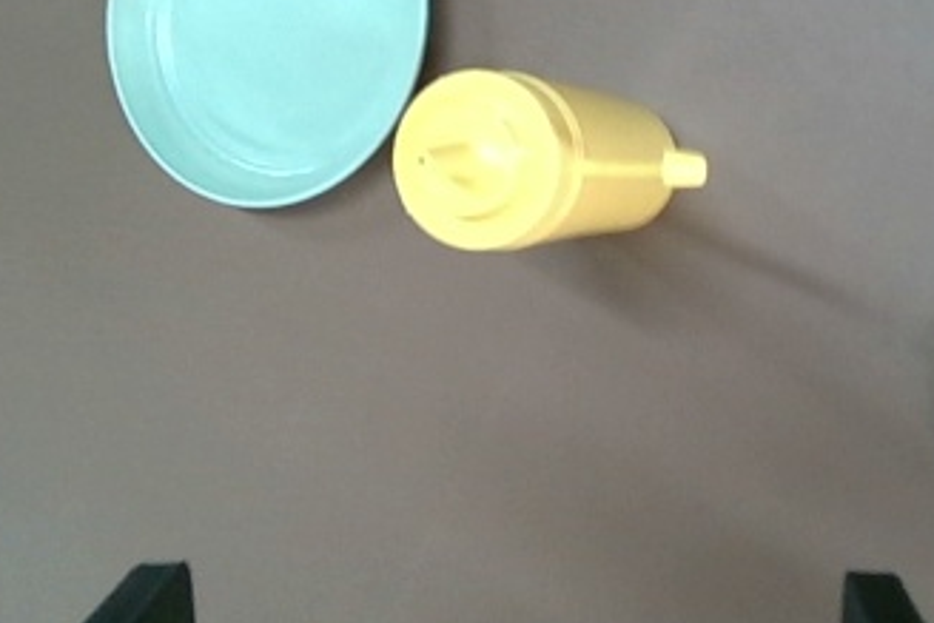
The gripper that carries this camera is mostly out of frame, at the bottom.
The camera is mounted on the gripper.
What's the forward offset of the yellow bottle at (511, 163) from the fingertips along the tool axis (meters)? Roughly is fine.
0.22 m.
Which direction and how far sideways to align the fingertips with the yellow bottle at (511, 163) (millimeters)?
Best guess: 18 mm to the left.
